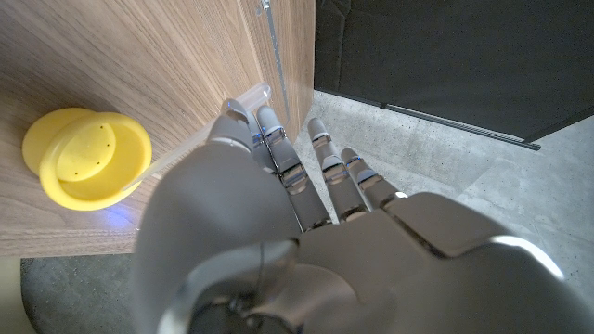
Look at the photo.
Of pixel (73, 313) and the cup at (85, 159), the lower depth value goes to the cup at (85, 159).
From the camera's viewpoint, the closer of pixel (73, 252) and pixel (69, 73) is pixel (69, 73).
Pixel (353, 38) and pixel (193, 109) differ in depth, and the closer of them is pixel (193, 109).
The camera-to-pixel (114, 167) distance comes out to 22.3 cm.
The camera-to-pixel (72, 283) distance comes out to 90.6 cm.
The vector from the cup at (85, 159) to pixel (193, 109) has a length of 14.8 cm.
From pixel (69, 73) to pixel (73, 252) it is 17.7 cm.
